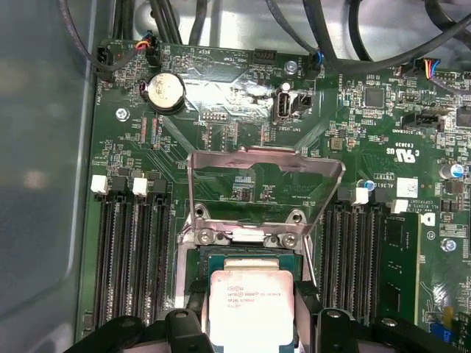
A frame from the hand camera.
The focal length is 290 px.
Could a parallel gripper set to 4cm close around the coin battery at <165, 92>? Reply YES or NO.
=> YES
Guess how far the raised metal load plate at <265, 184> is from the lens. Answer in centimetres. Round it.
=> Estimated at 17cm.
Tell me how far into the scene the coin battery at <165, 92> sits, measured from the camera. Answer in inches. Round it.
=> I'd say 6in.
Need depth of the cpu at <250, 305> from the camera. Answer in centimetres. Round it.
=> Somewhere near 14cm.
